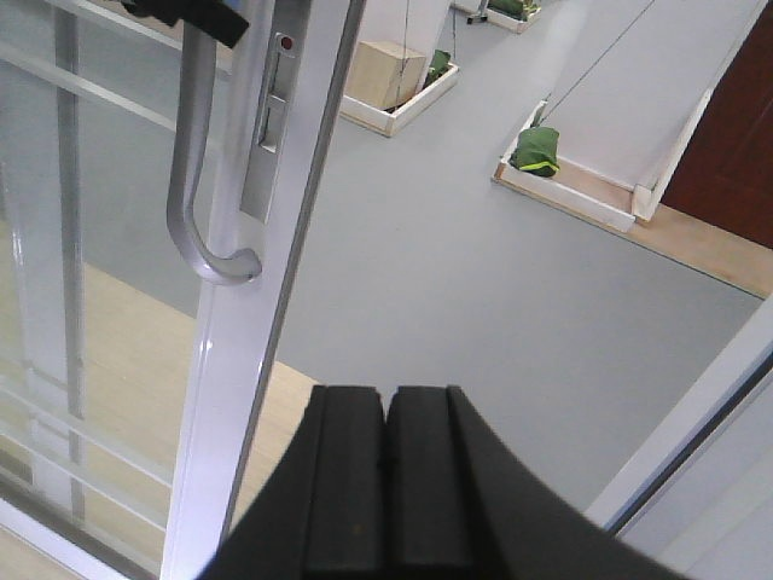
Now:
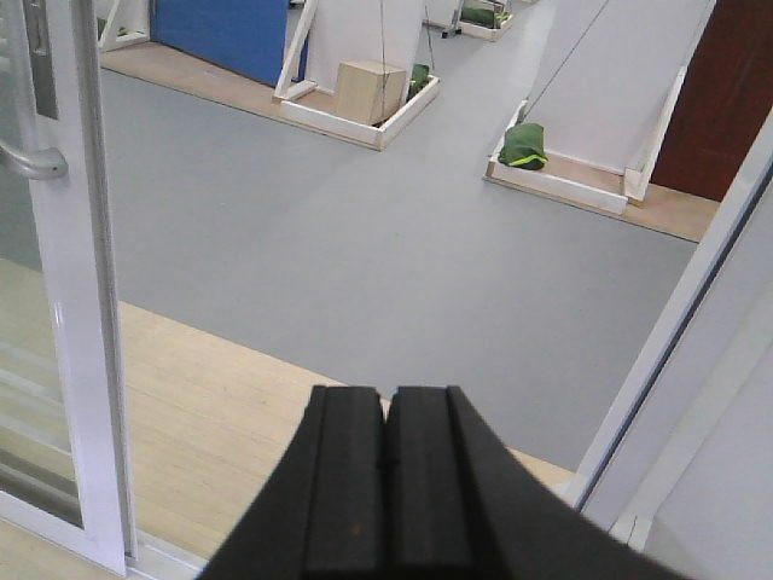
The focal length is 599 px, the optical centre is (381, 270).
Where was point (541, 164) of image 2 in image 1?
[552, 172]
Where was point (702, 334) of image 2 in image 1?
[723, 454]
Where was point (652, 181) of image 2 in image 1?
[663, 202]
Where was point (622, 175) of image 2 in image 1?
[632, 192]
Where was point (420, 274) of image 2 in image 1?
[416, 275]
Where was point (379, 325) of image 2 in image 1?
[368, 326]
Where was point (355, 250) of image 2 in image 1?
[352, 242]
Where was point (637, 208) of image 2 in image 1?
[643, 228]
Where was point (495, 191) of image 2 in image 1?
[502, 194]
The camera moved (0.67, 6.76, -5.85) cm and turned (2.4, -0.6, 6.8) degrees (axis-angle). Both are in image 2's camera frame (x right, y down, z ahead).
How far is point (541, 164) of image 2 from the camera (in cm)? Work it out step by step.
Match in image 1: (552, 172)
Lens distortion: small
With the camera's turn undone = (552, 172) rotated by (-2.4, 0.6, -6.8) degrees = (546, 177)
Disparity in y = 177 - 164 = 13 px
Pixels from centre = 177 - 270 = -93 px
Depth = (focal length × move down - pixels from centre × move ahead) / disparity = (599 × 6.76 - (-93) × (-5.85)) / 13 = (4049.24 - 544.05) / 13 = 3505.19 / 13 = 269.6 cm
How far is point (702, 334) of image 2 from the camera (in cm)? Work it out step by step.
Match in image 1: (723, 454)
Lens distortion: small
With the camera's turn undone = (723, 454) rotated by (-2.4, 0.6, -6.8) degrees = (757, 440)
Disparity in y = 440 - 334 = 106 px
Pixels from centre = 440 - 270 = 170 px
Depth = (focal length × move down - pixels from centre × move ahead) / disparity = (599 × 6.76 - 170 × (-5.85)) / 106 = (4049.24 - (-994.5)) / 106 = 5043.74 / 106 = 47.6 cm
